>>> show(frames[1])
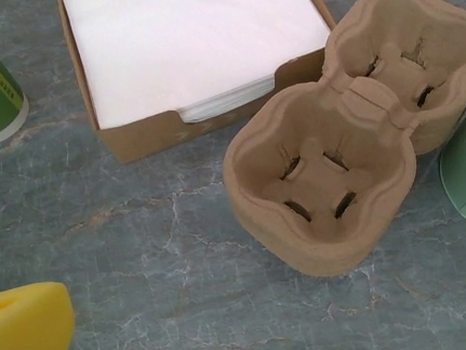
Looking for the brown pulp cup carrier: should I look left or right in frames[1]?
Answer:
Right.
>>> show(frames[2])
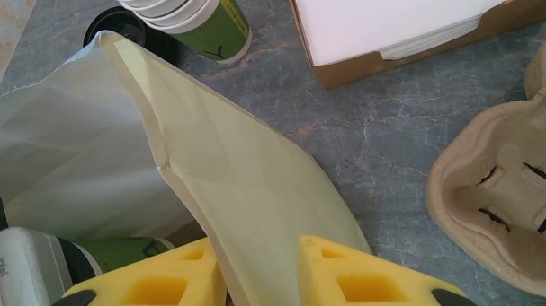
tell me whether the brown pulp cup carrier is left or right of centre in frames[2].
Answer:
Right.
